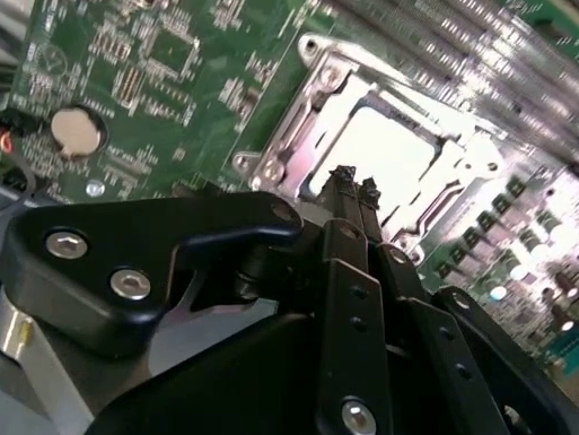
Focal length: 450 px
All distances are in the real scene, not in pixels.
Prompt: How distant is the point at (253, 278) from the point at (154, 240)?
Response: Around 1.3 inches.

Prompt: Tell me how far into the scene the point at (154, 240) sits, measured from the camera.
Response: That's 3.3 inches.

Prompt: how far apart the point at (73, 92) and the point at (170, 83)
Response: That's roughly 1.6 inches.

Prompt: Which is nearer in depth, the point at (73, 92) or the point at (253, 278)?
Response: The closer one is the point at (253, 278).

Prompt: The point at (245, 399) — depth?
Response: 2.6 inches from the camera.

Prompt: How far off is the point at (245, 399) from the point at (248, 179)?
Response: Around 5.6 inches.

